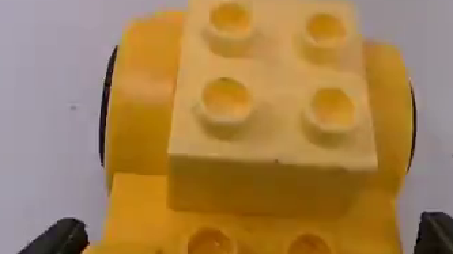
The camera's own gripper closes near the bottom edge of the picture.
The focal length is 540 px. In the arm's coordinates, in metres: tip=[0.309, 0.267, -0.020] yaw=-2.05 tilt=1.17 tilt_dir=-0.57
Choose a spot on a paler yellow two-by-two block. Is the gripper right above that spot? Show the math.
Paler yellow two-by-two block: pixel (274, 178)
Where the gripper would land: (258, 246)
Offset right in the picture: about -0.001 m
Offset up in the picture: about 0.005 m
Picture right, in the arm's axes = (cos(yaw), sin(yaw)) = (cos(-2.05), sin(-2.05)) = (-0.461, -0.887)
Picture up, in the arm's axes = (-sin(yaw), cos(yaw)) = (0.887, -0.461)
Move = offset right * picture right + offset up * picture up = -0.001 * (-0.461, -0.887) + 0.005 * (0.887, -0.461) = (0.005, -0.001) m
Target = tip + move = (0.309, 0.267) + (0.005, -0.001) = (0.314, 0.266) m
Length of the move = sqrt(0.005^2 + (-0.001)^2) = 0.005 m
Lined up (within 0.02 m)? 0.005 < 0.02, so yes
